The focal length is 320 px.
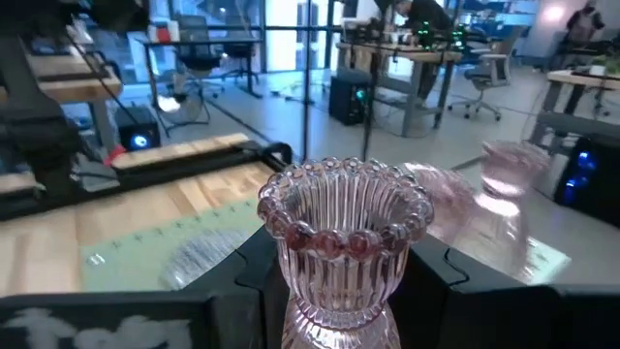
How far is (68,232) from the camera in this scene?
471 millimetres

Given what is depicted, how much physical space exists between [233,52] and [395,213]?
15.812 ft

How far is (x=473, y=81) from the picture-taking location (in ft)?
13.249

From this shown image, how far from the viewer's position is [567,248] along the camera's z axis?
5.905 ft

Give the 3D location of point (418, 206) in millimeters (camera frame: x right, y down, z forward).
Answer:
(26, 8, 73)

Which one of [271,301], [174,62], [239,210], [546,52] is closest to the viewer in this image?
[271,301]

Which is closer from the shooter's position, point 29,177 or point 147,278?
point 147,278

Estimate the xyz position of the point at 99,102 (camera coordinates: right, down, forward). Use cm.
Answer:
(-100.2, -33.8, 149.4)

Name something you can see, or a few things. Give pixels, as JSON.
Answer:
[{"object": "pink glass holder", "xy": [341, 243]}]

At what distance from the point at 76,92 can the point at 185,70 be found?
9.303ft

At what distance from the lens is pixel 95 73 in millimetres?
1496

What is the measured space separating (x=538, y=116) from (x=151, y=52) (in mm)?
4091

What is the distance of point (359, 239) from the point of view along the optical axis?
6.2 cm

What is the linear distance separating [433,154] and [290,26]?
315.7cm

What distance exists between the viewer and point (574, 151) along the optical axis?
2.136 meters

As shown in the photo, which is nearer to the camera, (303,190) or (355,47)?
(303,190)

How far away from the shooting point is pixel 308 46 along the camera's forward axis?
15.475 feet

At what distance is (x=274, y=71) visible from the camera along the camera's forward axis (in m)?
4.995
